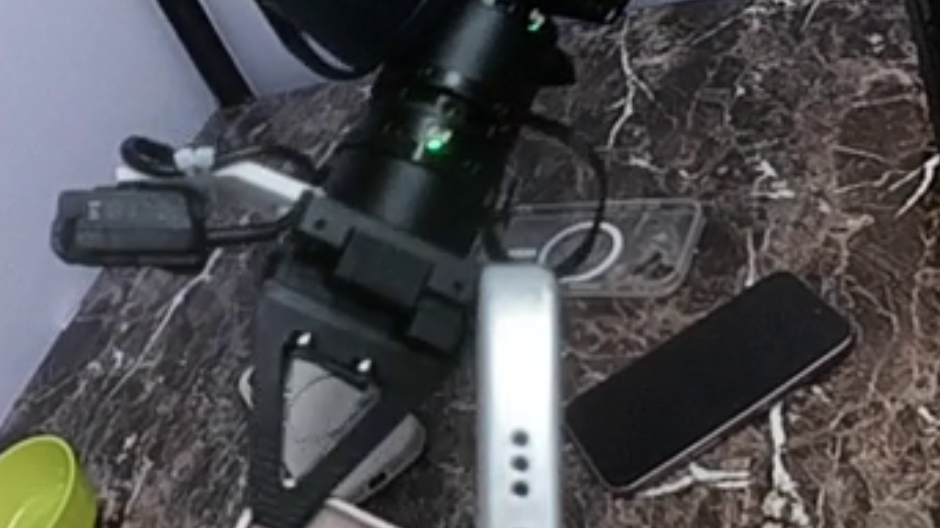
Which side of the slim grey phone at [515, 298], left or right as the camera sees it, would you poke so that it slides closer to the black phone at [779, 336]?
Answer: left
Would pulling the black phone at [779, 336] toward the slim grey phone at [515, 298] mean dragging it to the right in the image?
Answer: no
